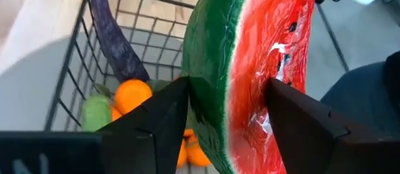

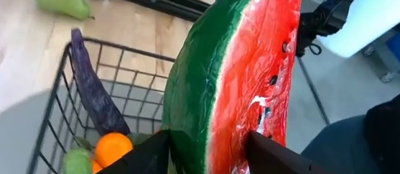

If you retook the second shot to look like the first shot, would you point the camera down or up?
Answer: down
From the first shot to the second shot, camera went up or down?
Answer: up
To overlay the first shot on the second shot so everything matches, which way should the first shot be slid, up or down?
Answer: down
